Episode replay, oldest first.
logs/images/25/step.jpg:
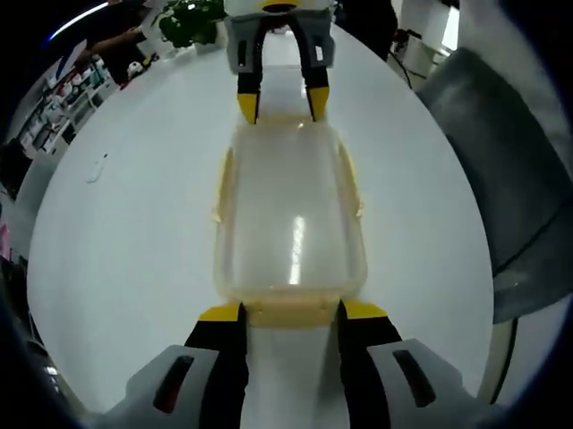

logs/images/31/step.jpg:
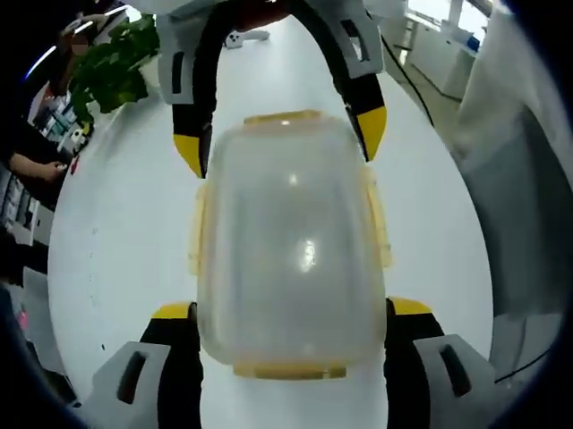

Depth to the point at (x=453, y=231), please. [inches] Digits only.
6.3
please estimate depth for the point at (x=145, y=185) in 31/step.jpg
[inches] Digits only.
8.7
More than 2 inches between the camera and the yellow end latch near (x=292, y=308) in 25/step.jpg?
yes
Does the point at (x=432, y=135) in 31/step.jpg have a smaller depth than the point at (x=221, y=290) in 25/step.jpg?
no
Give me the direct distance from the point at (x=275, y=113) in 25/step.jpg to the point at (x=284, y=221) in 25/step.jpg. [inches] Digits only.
6.0
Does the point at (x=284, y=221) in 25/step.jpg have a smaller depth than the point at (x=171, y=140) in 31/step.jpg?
yes
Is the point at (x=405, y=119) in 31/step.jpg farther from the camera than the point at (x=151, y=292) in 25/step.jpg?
yes
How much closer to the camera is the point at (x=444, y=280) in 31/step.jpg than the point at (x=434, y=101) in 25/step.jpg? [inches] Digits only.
4.2
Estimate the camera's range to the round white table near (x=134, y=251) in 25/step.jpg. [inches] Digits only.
5.5
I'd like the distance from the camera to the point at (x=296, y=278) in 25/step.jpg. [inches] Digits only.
5.2
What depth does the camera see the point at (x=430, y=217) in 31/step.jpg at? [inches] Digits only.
6.7
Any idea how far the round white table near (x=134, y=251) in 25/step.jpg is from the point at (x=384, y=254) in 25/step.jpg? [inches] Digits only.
9.1
